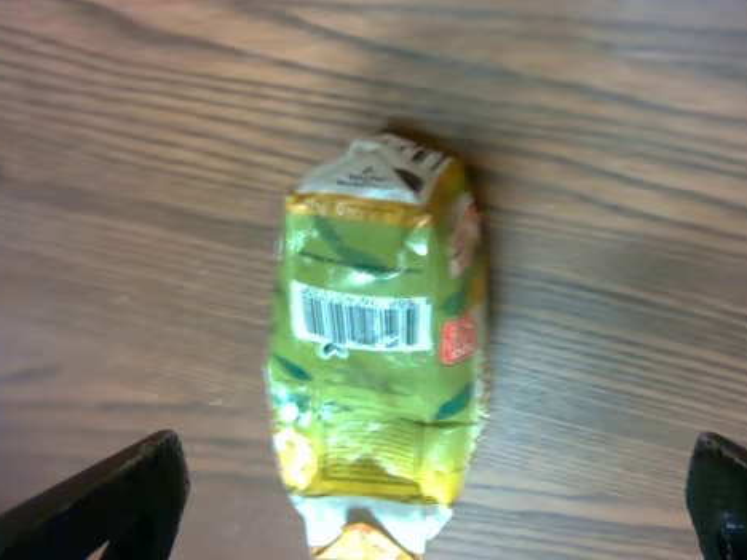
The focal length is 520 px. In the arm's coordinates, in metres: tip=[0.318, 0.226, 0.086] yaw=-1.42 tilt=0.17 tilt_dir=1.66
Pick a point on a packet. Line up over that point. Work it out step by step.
Packet: at (377, 370)
Going straight down, the gripper lands at: (468, 314)
Error right in the image ≈ -0.023 m
Error up in the image ≈ -0.014 m
Image right, in the arm's axes = (cos(yaw), sin(yaw)) = (cos(-1.42), sin(-1.42)) = (0.150, -0.989)
Image up, in the arm's axes = (-sin(yaw), cos(yaw)) = (0.989, 0.150)
Move = error right × image right + error up × image up = -0.023 × (0.150, -0.989) + (-0.014) × (0.989, 0.150) = (-0.017, 0.021) m
New position = tip + move = (0.318, 0.226) + (-0.017, 0.021) = (0.301, 0.247) m
Length of the move = √((-0.017)² + 0.021²) = 0.027 m
Lined up before moving (within 0.02 m)? 0.027 ≥ 0.02, so no
